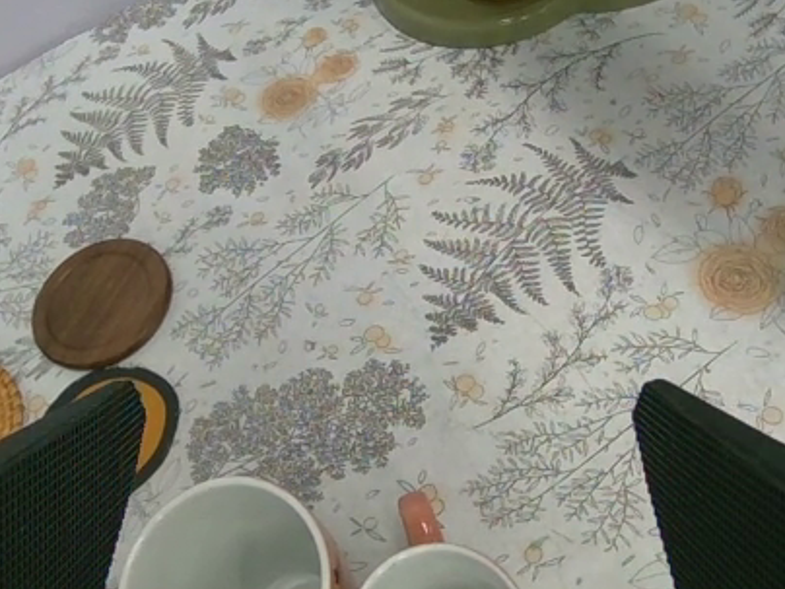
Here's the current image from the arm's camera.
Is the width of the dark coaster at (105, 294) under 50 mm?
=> no
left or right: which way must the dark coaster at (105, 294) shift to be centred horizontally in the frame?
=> right
